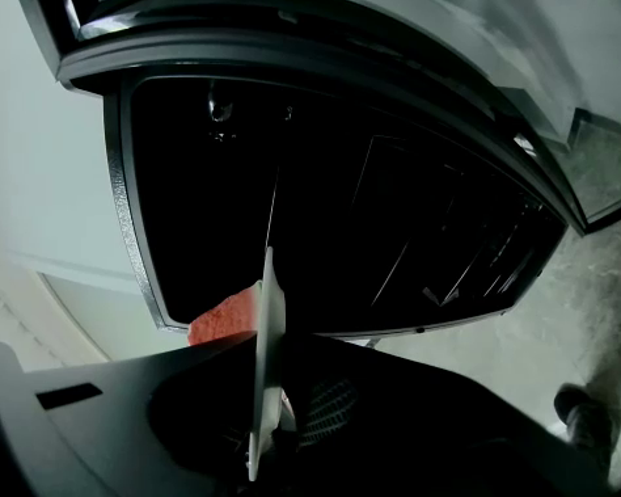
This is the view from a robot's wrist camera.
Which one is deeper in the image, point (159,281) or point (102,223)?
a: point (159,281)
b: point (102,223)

b

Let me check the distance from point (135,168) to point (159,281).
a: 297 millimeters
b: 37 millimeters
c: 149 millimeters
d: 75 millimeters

c

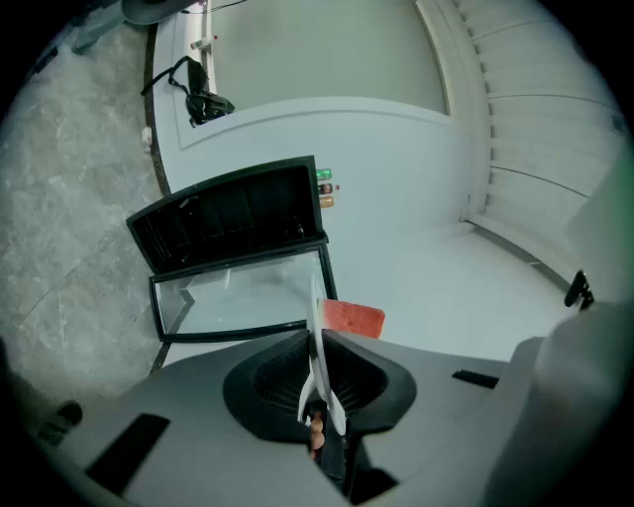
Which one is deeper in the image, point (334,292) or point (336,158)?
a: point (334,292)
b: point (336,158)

b

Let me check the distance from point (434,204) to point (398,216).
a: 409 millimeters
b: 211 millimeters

a

